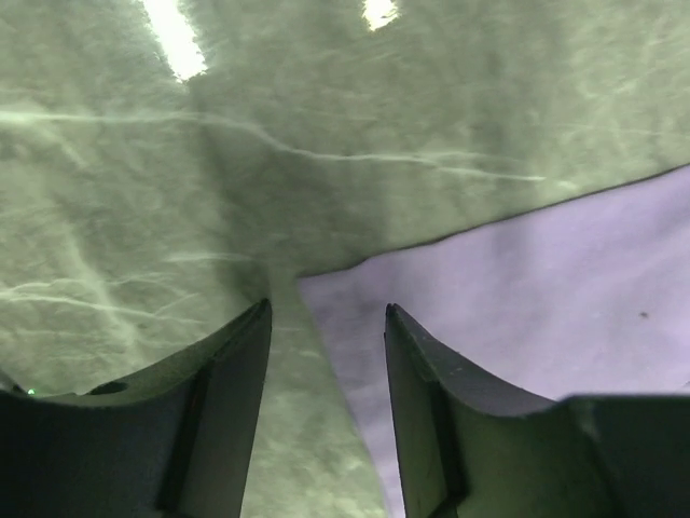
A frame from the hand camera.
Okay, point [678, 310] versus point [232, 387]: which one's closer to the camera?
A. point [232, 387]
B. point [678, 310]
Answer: A
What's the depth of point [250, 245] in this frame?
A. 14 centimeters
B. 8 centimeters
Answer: A
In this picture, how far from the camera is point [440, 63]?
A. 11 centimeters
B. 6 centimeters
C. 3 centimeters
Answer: A
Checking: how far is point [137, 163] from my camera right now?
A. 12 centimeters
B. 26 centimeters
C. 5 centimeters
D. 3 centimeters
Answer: A
